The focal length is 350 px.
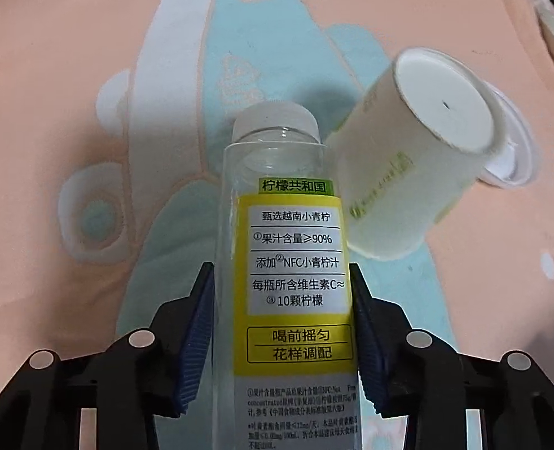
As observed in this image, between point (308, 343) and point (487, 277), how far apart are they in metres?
0.146

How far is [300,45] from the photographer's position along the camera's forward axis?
0.219m

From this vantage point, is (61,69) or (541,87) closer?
(61,69)

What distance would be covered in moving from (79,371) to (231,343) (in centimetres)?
4.3

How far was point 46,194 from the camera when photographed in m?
0.150

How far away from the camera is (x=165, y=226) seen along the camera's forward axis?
15.8 centimetres

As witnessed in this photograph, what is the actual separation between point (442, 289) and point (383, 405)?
0.394ft

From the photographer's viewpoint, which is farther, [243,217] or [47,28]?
[47,28]

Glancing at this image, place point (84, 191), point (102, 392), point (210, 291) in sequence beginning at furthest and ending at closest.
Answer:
point (84, 191) > point (210, 291) > point (102, 392)

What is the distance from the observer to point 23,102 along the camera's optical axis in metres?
0.160

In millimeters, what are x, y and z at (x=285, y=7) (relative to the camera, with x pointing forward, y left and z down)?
(228, -6, -165)

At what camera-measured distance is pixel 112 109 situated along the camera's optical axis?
0.175m

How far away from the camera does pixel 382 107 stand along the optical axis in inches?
4.33

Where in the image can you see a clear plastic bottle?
(293, 316)

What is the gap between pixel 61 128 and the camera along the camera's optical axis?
16.3 centimetres

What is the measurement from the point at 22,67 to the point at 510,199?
343mm

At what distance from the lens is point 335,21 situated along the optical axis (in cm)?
23.7

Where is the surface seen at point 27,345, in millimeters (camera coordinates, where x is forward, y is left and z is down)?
(122, 113, 59)
